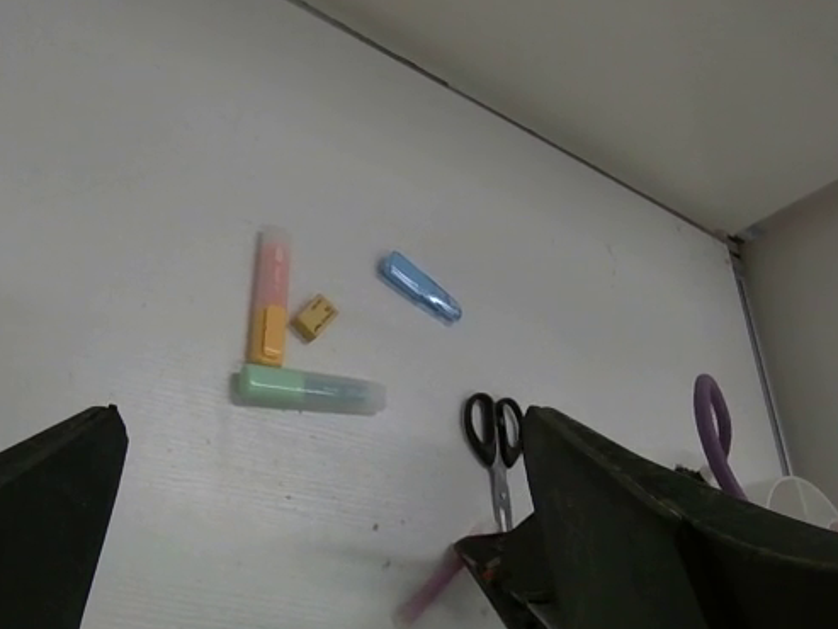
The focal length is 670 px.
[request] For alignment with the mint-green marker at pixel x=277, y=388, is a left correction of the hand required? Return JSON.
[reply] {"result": true}
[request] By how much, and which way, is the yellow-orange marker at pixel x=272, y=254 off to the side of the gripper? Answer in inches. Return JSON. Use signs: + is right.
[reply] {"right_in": -2.0}
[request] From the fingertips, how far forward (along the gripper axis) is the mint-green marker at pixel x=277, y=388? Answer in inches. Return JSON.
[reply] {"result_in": 7.3}
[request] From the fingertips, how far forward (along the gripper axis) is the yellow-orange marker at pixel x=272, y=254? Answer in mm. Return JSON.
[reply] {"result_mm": 292}
